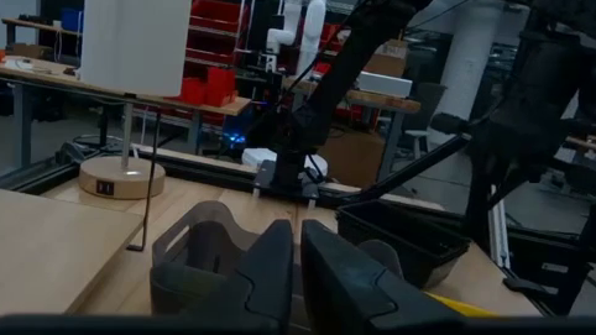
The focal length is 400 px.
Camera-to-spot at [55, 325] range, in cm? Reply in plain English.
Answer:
Approximately 3.2 cm.
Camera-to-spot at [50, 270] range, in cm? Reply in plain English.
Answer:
Approximately 35.3 cm.
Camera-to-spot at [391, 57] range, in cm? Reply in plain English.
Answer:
Approximately 265.5 cm.
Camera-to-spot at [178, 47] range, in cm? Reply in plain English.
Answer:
Approximately 63.1 cm.
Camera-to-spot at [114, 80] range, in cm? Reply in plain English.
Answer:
Approximately 58.3 cm.
